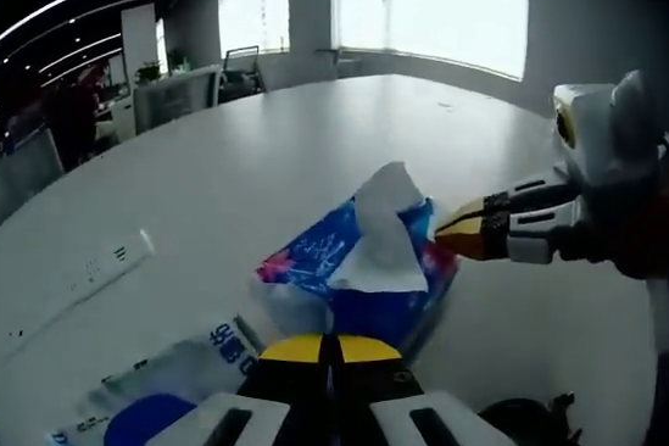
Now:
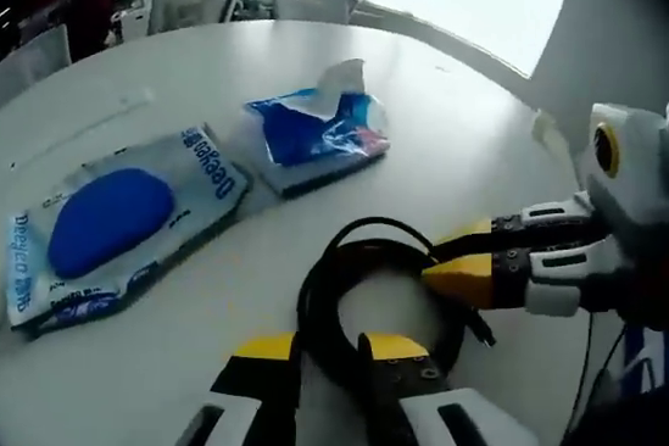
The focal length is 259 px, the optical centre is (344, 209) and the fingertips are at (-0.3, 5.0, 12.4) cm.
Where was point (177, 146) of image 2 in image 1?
[210, 359]
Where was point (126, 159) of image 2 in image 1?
[151, 373]
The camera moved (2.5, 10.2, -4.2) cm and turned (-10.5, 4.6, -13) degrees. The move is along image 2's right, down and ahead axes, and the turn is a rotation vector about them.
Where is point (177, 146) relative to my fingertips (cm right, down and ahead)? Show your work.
In image 1: (210, 359)
Lens distortion: too large to triangulate
Depth by eye ≈ 17.9 cm
Right of the camera ≈ -13.9 cm
Down from the camera ≈ -5.2 cm
From the fingertips = (right, down, depth) - fingertips = (-13.9, -5.2, 17.9) - (-0.3, 5.0, 12.4) = (-13.6, -10.2, 5.5) cm
Between the fingers? no
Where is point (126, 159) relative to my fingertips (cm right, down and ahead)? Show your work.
In image 1: (151, 373)
Lens distortion: too large to triangulate
Depth by eye ≈ 16.0 cm
Right of the camera ≈ -18.7 cm
Down from the camera ≈ -4.3 cm
From the fingertips = (right, down, depth) - fingertips = (-18.7, -4.3, 16.0) - (-0.3, 5.0, 12.4) = (-18.4, -9.3, 3.6) cm
Between the fingers? no
